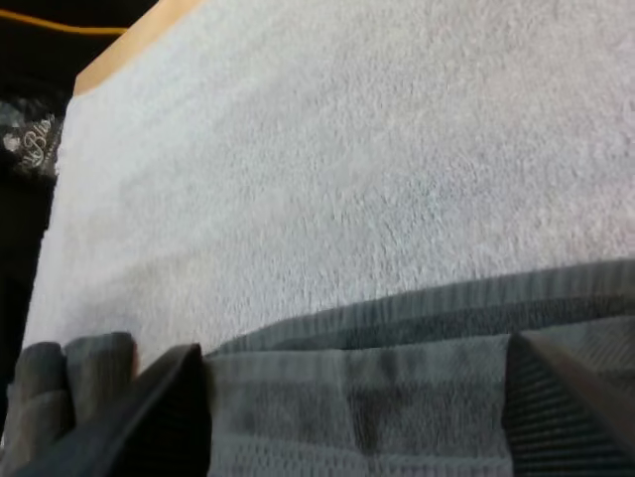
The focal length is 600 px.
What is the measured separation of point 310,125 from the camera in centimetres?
30.3

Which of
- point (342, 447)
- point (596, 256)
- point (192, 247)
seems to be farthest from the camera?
point (192, 247)

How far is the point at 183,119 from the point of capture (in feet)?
1.314

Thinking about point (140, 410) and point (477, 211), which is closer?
point (140, 410)

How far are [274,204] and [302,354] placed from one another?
3.11 inches

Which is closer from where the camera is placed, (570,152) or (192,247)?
(570,152)

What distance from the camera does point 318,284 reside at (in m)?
0.278

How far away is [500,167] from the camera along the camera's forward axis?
0.218 m

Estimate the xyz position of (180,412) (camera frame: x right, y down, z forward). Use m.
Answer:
(-0.024, 0.027, 0.101)

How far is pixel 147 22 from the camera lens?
1.603 feet

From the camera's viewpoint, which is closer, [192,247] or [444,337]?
[444,337]

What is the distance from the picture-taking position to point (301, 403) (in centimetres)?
28.4

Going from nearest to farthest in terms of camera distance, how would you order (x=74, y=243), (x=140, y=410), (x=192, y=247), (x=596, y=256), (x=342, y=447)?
1. (x=140, y=410)
2. (x=596, y=256)
3. (x=342, y=447)
4. (x=192, y=247)
5. (x=74, y=243)

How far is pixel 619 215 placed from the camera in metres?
0.185

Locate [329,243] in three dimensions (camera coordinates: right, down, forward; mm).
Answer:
(2, -2, 277)

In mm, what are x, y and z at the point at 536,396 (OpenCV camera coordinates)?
(36, 25, 103)

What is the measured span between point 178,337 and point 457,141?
0.209 meters

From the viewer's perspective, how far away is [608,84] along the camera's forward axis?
19.6 centimetres

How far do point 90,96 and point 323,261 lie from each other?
36.0 cm

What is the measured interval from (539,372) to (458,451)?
0.138 m

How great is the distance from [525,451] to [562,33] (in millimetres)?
157

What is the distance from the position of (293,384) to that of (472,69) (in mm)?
162

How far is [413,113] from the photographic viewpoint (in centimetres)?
25.3
